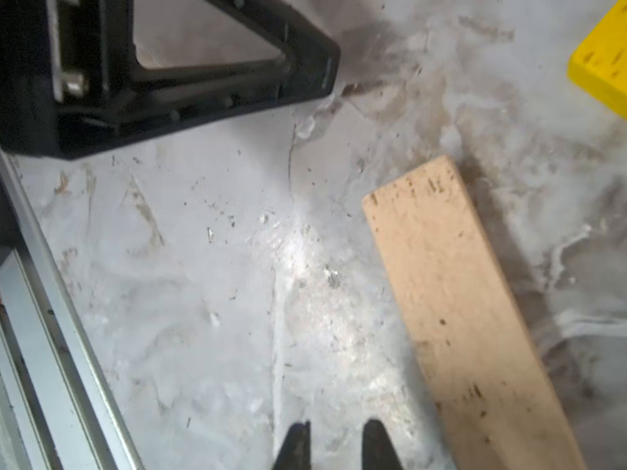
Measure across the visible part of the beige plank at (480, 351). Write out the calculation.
Real size ~ 2.9 cm
Edges: (424, 374), (528, 333)
Size in pixels = sqrt((528 - 424)**2 + (374 - 333)**2) = 112 px
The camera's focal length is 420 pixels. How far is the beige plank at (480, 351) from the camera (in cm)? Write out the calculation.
Depth = focal length * real size / size in pixels = 420 * 2.9 / 112 = 10.9 cm
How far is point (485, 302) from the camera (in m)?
0.11
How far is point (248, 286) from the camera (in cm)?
15.9
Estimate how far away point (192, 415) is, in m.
0.16
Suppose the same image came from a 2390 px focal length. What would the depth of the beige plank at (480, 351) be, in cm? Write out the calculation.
Depth = focal length * real size / size in pixels = 2390 * 2.9 / 112 = 61.9 cm
